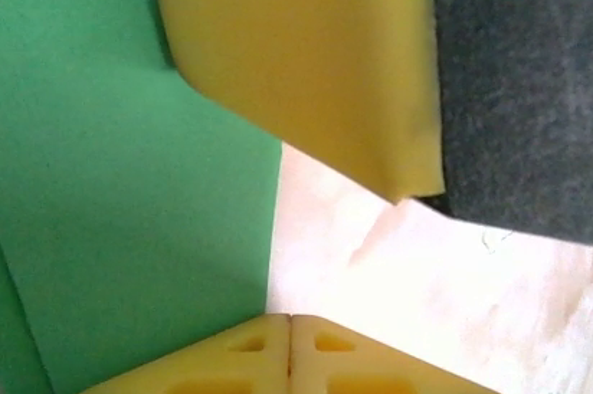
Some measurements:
Say the move that gets the fingers lined up with the paper at column 150, row 163. Roughly is fine.
2 centimetres to the left, 4 centimetres up.
